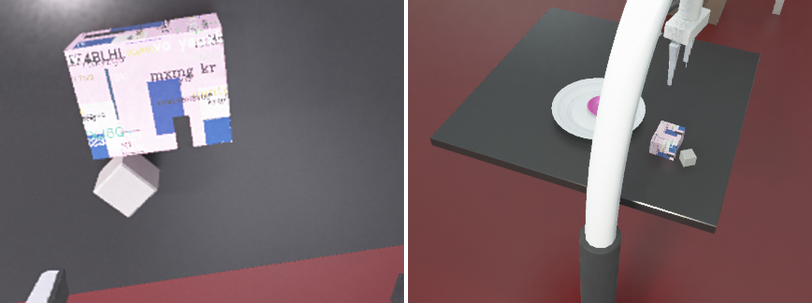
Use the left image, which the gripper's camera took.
Straight-line range from the fingertips to the cube at x=127, y=182: 19 centimeters.
